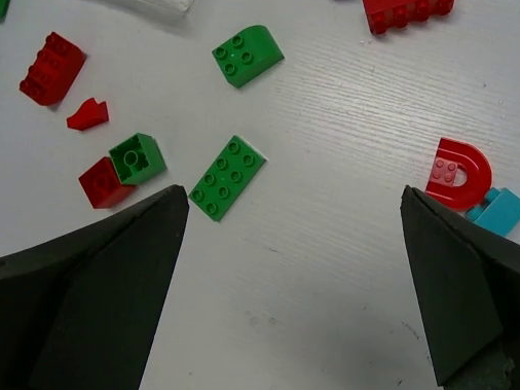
(1) Which side of centre, left or right, is the only one the red arch is absent from?
Solution: left
(2) If this photo were flipped vertically, which side would the red arch be on, left or right?
Solution: right
